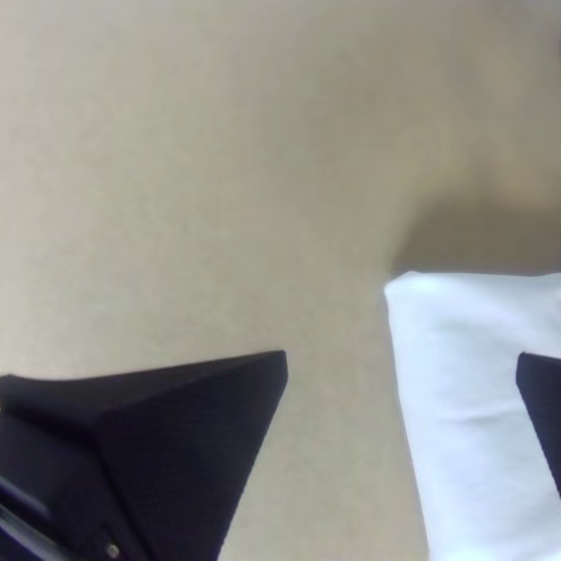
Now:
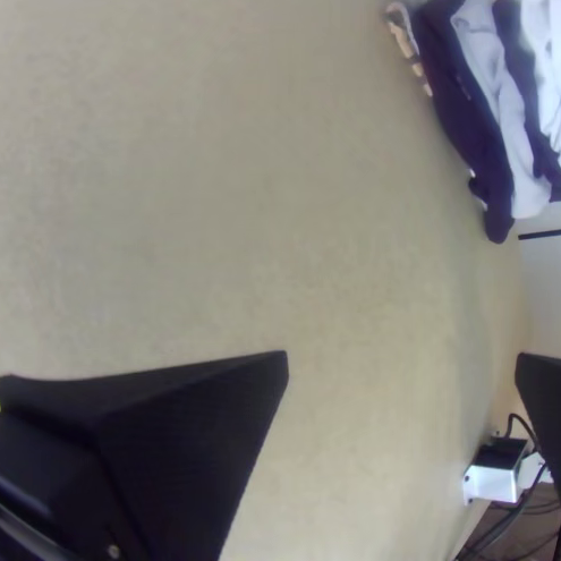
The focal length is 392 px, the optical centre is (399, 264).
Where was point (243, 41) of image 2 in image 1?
[470, 107]
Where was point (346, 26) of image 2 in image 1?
[541, 75]
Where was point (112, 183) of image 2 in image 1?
[397, 264]
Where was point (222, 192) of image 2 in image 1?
[491, 259]
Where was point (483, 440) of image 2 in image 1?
out of view
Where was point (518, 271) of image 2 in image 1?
out of view
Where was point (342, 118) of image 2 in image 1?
out of view
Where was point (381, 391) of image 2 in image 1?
out of view
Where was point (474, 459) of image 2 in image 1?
out of view
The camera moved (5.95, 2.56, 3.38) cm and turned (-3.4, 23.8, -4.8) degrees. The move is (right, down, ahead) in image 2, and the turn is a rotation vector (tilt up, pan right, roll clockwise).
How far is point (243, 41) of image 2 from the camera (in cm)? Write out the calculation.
In image 1: (470, 107)
Lens distortion: too large to triangulate
Depth ≈ 22.3 cm
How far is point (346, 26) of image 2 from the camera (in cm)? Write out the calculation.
In image 1: (541, 75)
Lens distortion: too large to triangulate
Depth ≈ 31.4 cm
